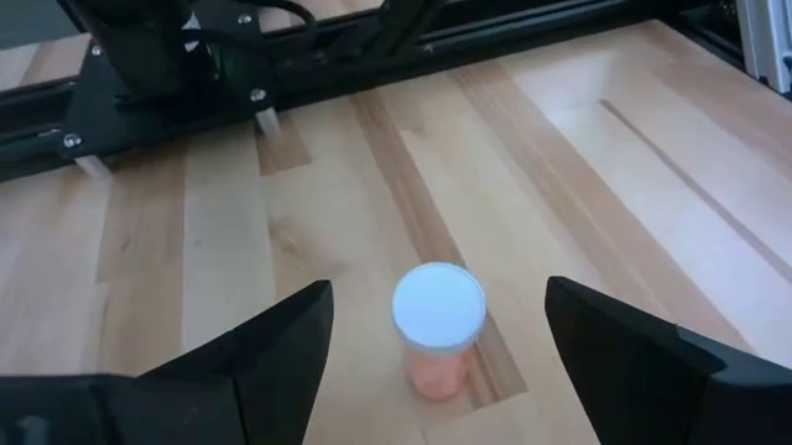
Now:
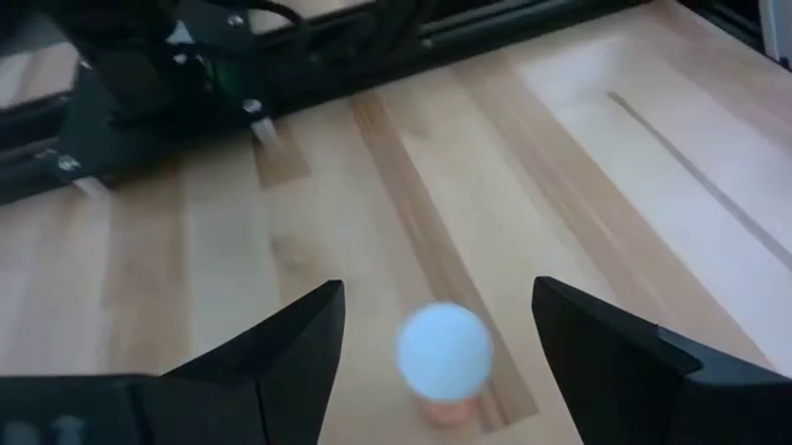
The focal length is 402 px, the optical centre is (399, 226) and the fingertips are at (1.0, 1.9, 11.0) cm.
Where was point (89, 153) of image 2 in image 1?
[94, 133]
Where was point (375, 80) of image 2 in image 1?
[377, 81]
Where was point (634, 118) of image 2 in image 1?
[626, 126]
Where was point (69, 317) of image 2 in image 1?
[63, 290]
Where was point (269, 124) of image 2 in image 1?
[272, 115]
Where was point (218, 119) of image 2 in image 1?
[223, 105]
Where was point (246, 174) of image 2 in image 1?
[247, 161]
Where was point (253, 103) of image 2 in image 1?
[259, 92]
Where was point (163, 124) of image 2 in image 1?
[169, 108]
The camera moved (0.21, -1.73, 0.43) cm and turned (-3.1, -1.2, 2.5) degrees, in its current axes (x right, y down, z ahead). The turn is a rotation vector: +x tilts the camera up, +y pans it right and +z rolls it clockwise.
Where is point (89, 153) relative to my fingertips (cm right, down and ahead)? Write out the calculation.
Match in image 1: (94, 133)
Lens distortion: small
With the camera's turn undone = (94, 133) rotated by (3.1, 1.2, -2.5) degrees = (99, 125)
Shift in y = 125 − 153 = -28 px
Pixels from centre = 125 − 226 = -101 px
Depth = (focal length × move down − pixels from centre × move ahead) / shift = (402 × (-1.73) − (-101) × 0.43) / (-28) = (-695.46 − (-43.43)) / (-28) = -652.03 / (-28) = 23.3 cm
Right of the camera ≈ -18.2 cm
Down from the camera ≈ -4.3 cm
From the fingertips = (right, down, depth) − fingertips = (-18.2, -4.3, 23.3) − (1.0, 1.9, 11.0) = (-19.2, -6.2, 12.3) cm
Between the fingers? no
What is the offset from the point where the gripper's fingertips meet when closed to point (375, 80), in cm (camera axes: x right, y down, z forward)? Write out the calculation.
Match in image 1: (377, 81)
Lens distortion: small
With the camera's turn undone = (377, 81) rotated by (3.1, 1.2, -2.5) degrees = (378, 57)
Shift in y = 57 − 80 = -23 px
Pixels from centre = 57 − 226 = -169 px
Depth = (focal length × move down − pixels from centre × move ahead) / shift = (402 × (-1.73) − (-169) × 0.43) / (-23) = (-695.46 − (-72.67)) / (-23) = -622.79 / (-23) = 27.1 cm
Right of the camera = (x − centre x) × depth / focal length = (375 − 399) × 27.1 / 402 = -1.6 cm
Down from the camera = (y − centre y) × depth / focal length = (80 − 226) × 27.1 / 402 = -9.8 cm
From the fingertips = (right, down, depth) − fingertips = (-1.6, -9.8, 27.1) − (1.0, 1.9, 11.0) = (-2.6, -11.7, 16.1) cm
Between the fingers? no
